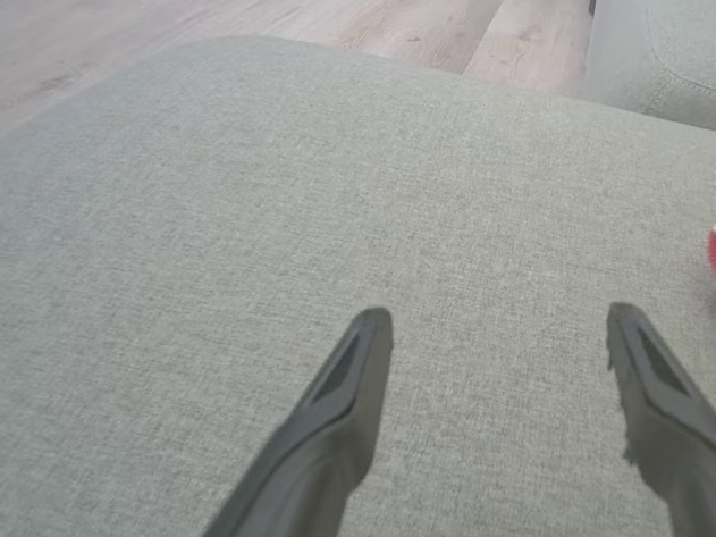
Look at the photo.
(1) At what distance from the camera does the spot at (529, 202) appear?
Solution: Approximately 27.4 cm.
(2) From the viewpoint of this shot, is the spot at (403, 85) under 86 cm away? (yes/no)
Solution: Yes.
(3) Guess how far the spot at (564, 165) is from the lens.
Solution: It's about 30.3 cm away.
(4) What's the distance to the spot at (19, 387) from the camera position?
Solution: Looks like 21.4 cm.
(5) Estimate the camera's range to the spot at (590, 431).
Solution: About 18.2 cm.
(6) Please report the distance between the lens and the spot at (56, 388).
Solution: It's about 21.2 cm away.
